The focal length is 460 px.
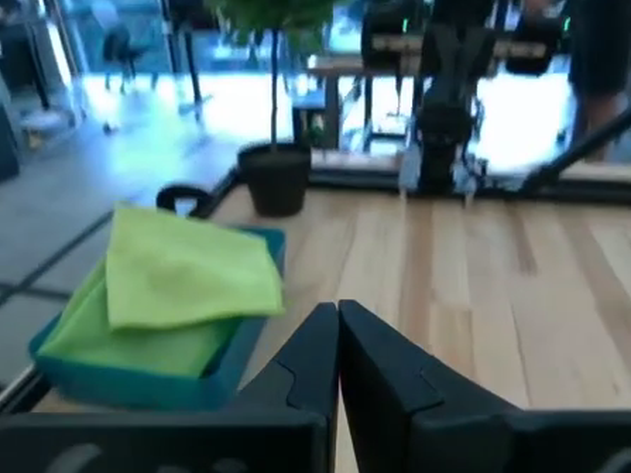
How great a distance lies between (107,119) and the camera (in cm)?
434.0

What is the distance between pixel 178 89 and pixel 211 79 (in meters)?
0.36

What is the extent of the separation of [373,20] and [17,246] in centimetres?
256.5

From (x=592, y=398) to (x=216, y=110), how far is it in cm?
454.4

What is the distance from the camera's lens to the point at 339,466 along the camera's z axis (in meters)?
0.36

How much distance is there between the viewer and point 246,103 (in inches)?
180.26

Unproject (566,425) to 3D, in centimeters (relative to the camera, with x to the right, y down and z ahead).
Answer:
(1.9, 1.4, 3.5)

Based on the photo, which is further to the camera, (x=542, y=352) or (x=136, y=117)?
(x=136, y=117)

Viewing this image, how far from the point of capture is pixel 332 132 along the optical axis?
2617 mm

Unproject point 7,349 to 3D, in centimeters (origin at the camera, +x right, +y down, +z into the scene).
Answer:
(-118.3, 43.4, 167.7)

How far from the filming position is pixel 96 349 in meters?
0.41

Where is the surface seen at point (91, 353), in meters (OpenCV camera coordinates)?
(-0.208, 0.108, 0.409)

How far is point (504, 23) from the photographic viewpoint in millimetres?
462

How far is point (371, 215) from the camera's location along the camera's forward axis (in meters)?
0.74

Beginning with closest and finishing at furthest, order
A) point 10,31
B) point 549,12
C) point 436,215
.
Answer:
1. point 549,12
2. point 436,215
3. point 10,31

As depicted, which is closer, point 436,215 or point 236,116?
point 436,215

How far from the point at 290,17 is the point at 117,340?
440 mm

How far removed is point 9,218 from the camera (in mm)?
2694

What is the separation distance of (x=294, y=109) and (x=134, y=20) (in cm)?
260.0

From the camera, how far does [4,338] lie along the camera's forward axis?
172.6 centimetres

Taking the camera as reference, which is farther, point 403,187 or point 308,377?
point 403,187

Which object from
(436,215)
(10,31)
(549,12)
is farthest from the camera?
(10,31)

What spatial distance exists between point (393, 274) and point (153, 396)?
33.1 centimetres
